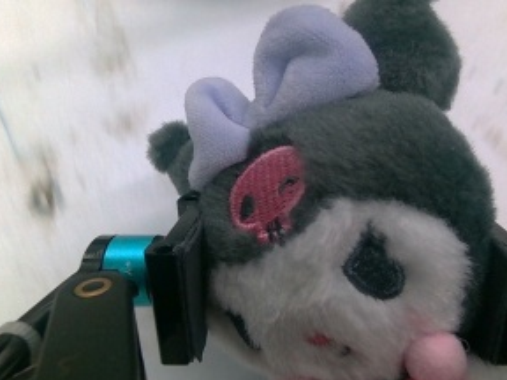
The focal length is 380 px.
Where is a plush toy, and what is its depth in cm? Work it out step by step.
Location: (335, 171)
Edges: (201, 211), (493, 211)
Size in the image = 493 - 201 = 292 px
Actual size ≈ 6.4 cm
Distance from the camera = focal length · actual size / size in the image = 380 · 6.4 / 292 = 8.3 cm
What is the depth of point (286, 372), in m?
0.081
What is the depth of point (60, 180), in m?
0.153
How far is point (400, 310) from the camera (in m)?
0.075
